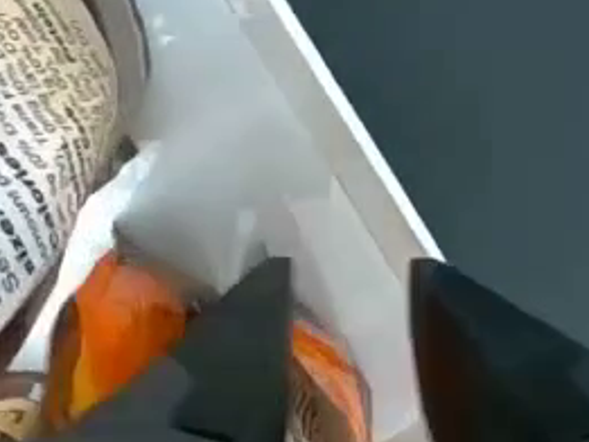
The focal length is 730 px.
Query: What's nearer the camera in this picture, the spot at column 481, row 177 or the spot at column 554, row 400?
Result: the spot at column 554, row 400
Query: Which is nearer in depth, the spot at column 21, row 113 or the spot at column 129, row 122?
Result: the spot at column 21, row 113
Query: closest to cam between the spot at column 556, row 278 and the spot at column 68, row 183?
Result: the spot at column 68, row 183
Query: what depth is the spot at column 531, row 34 at
Give it in cm. No need to be exact.
Result: approx. 18 cm
Query: The spot at column 556, row 278 to the spot at column 68, row 183, how far, in cm? No need to be exact.
Result: approx. 14 cm
